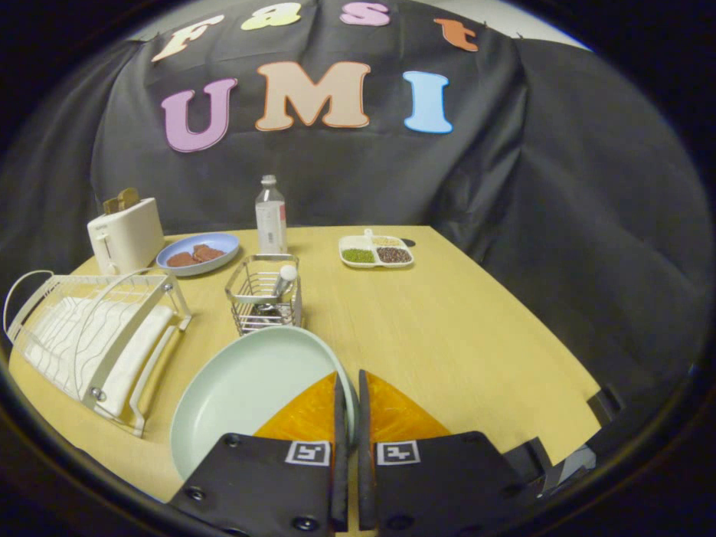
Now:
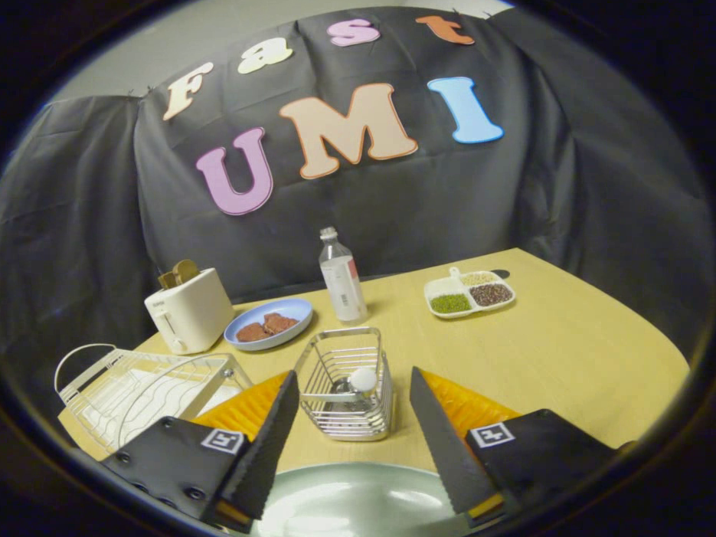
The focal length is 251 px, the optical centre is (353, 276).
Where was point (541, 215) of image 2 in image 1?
[459, 205]
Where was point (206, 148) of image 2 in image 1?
[177, 90]
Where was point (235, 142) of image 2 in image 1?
[206, 88]
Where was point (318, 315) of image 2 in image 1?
[243, 250]
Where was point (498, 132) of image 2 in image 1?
[448, 128]
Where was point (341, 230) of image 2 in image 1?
[279, 180]
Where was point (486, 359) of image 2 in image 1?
[378, 300]
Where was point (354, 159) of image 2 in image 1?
[308, 121]
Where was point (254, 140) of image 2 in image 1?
[224, 89]
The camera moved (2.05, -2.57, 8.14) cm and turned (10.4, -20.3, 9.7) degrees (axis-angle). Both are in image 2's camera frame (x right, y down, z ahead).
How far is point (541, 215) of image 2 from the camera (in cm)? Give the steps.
In image 1: (459, 205)
Lens distortion: too large to triangulate
Depth by eye ≈ 60.7 cm
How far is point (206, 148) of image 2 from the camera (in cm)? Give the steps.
In image 1: (177, 90)
Lens distortion: too large to triangulate
Depth by eye ≈ 67.8 cm
